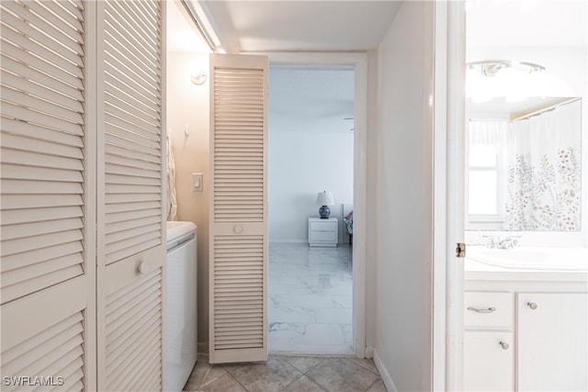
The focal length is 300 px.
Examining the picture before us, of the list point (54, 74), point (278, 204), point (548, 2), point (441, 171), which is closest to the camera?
point (54, 74)

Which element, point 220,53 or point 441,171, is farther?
point 220,53

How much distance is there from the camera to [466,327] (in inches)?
57.9

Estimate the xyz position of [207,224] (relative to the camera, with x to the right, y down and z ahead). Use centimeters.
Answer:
(-65, 21, 223)

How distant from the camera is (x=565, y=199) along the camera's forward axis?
205cm

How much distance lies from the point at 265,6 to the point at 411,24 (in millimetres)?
801

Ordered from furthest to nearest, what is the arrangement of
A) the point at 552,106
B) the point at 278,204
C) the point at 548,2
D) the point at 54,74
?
the point at 278,204 → the point at 552,106 → the point at 548,2 → the point at 54,74

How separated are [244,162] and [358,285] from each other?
125cm

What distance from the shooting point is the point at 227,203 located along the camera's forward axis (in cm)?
205

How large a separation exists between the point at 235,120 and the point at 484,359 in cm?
196

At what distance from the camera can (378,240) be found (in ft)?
7.09

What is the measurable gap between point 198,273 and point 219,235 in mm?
400

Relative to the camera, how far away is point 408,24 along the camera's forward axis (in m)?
1.58

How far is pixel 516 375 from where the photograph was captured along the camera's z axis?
147cm

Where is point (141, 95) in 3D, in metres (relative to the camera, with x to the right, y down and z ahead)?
(-0.54, -0.35, 1.05)

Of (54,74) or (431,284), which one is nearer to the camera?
(54,74)

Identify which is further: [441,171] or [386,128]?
[386,128]

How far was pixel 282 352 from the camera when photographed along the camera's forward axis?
87.7 inches

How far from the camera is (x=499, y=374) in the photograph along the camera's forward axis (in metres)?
1.47

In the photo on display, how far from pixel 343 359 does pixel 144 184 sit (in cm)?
187

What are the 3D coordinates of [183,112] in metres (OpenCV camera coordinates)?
(-0.83, -0.62, 2.23)

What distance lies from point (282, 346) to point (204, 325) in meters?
0.62

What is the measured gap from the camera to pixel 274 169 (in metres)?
6.94
